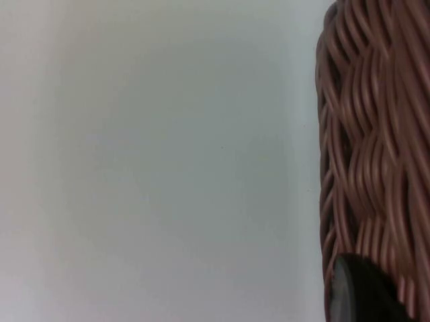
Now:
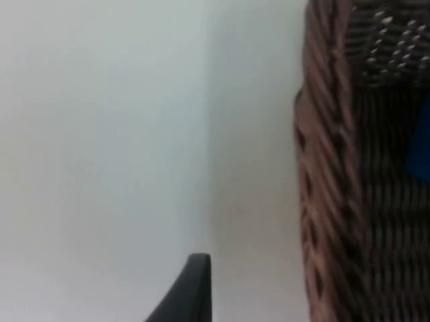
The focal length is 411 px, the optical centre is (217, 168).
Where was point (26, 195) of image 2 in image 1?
[186, 38]
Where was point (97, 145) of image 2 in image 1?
[220, 27]
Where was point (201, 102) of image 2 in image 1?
[270, 22]
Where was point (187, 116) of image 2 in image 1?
[263, 26]
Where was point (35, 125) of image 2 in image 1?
[195, 10]
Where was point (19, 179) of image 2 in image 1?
[184, 31]
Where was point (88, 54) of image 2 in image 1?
out of view
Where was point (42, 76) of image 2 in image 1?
out of view
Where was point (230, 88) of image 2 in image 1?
[286, 20]
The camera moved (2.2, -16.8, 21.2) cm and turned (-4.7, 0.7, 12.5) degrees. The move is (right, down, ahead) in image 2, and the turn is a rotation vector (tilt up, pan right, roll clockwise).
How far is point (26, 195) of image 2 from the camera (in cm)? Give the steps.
In image 1: (186, 38)
Lens distortion: small
Corrected for the turn = (186, 38) rotated by (4.7, -0.7, -12.5) degrees = (148, 11)
Shift in y = 11 − 195 = -184 px
Pixels from centre = 11 − 168 = -157 px
Depth = (focal length × move down − pixels from centre × move ahead) ÷ shift = (411 × (-16.8) − (-157) × 21.2) ÷ (-184) = (-6904.8 − (-3328.4)) ÷ (-184) = -3576.4 ÷ (-184) = 19.4 cm
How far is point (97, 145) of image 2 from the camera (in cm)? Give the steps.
In image 1: (220, 27)
Lens distortion: small
Corrected for the turn = (220, 27) rotated by (4.7, -0.7, -12.5) degrees = (180, -8)
Shift in y = -8 − 145 = -153 px
Pixels from centre = -8 − 168 = -176 px
Depth = (focal length × move down − pixels from centre × move ahead) ÷ shift = (411 × (-16.8) − (-176) × 21.2) ÷ (-153) = (-6904.8 − (-3731.2)) ÷ (-153) = -3173.6 ÷ (-153) = 20.7 cm
